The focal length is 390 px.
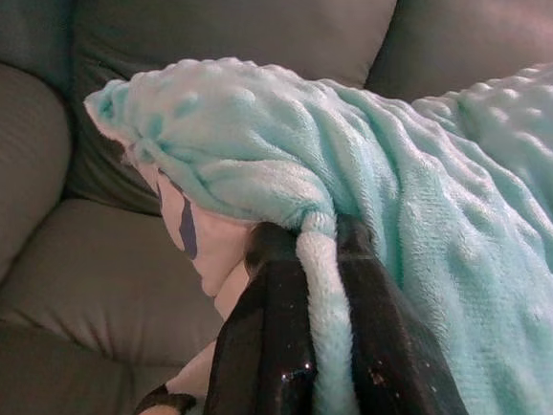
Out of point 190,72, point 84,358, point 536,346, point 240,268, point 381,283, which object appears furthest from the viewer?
point 84,358

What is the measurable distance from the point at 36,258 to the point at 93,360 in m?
0.176

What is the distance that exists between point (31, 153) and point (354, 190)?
0.594 metres

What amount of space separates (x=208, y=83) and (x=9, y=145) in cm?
52.1

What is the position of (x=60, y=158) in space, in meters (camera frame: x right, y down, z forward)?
(-0.329, -0.075, 0.596)

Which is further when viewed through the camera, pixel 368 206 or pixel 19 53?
pixel 19 53

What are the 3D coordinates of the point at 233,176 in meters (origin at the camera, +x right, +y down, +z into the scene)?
(-0.012, -0.009, 0.108)

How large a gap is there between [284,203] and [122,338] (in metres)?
0.429

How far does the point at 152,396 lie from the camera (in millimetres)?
81

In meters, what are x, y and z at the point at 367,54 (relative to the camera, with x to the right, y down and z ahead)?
(0.163, -0.274, 0.691)

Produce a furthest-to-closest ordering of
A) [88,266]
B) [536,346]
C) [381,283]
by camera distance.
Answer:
[88,266] > [536,346] > [381,283]

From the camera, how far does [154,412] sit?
0.074 meters

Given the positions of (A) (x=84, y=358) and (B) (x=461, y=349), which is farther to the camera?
(A) (x=84, y=358)

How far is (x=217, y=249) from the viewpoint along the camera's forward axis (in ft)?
0.393

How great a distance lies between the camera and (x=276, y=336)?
59 millimetres

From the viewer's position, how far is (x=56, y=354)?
0.416 meters

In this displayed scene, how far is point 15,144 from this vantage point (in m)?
0.541

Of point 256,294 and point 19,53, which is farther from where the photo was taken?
point 19,53

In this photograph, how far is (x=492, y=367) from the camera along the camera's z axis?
85mm

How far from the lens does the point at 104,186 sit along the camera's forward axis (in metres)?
0.610

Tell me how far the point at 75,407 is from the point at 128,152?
349mm

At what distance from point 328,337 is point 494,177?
111mm

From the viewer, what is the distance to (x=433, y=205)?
4.11 inches
